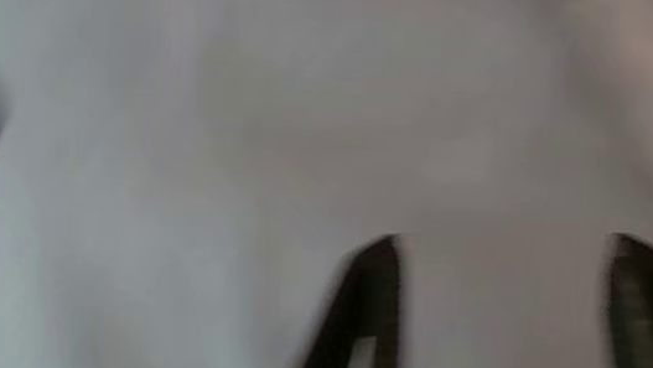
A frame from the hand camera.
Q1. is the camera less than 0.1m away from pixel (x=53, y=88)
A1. No

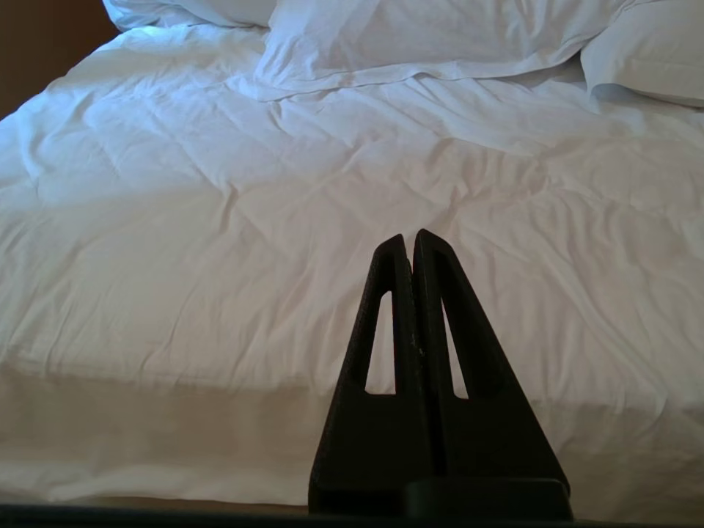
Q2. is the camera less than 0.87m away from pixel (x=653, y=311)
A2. Yes

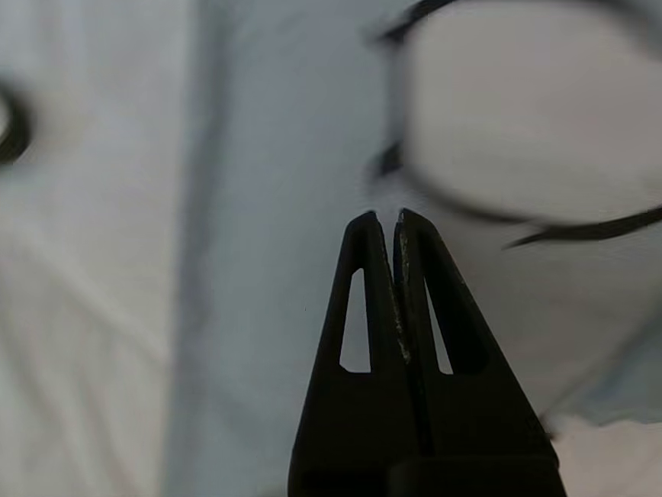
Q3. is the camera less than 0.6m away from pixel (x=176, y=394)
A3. Yes

